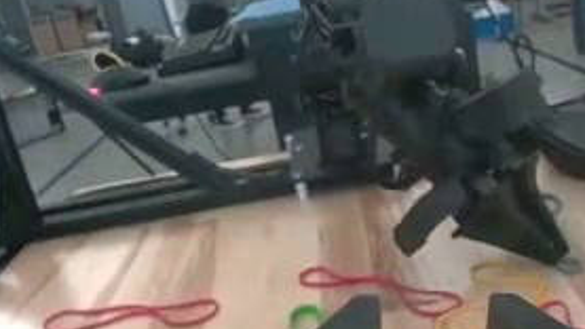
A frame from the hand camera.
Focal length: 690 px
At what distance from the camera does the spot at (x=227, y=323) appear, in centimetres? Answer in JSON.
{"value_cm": 51.0}
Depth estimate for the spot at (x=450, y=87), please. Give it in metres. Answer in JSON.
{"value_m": 0.484}
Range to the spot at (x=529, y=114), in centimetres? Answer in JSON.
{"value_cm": 46.0}
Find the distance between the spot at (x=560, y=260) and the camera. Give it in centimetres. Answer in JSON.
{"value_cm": 48.5}
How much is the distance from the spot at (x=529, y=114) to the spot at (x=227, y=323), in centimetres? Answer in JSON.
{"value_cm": 26.4}
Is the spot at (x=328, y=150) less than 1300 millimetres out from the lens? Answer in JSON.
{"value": true}
